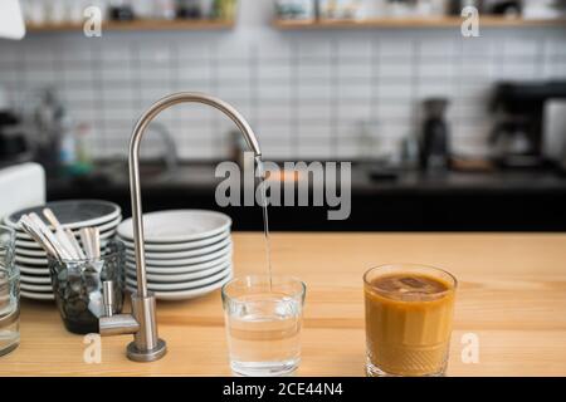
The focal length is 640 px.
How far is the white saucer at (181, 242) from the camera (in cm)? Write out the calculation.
Endpoints: (121, 241), (231, 240)
True span: about 20.1 cm
Span in pixels = sqrt((231 - 121)^2 + (241 - 240)^2) = 110 px
Distance from the camera = focal length * true span / span in pixels = 640 * 20.1 / 110 = 116.9 cm
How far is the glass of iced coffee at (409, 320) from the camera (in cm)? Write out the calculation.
Endpoints: (409, 264), (409, 376)
True span: about 15.5 cm
Span in pixels = 376 - 264 = 112 px
Distance from the camera = focal length * true span / span in pixels = 640 * 15.5 / 112 = 88.6 cm
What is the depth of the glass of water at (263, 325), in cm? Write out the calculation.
Endpoints: (263, 274), (263, 376)
True span: about 14.3 cm
Span in pixels = 376 - 274 = 102 px
Distance from the camera = focal length * true span / span in pixels = 640 * 14.3 / 102 = 89.7 cm
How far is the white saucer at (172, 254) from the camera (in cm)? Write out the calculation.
Endpoints: (125, 254), (231, 246)
True span: about 19.4 cm
Span in pixels = sqrt((231 - 125)^2 + (254 - 246)^2) = 106 px
Distance from the camera = focal length * true span / span in pixels = 640 * 19.4 / 106 = 117.1 cm
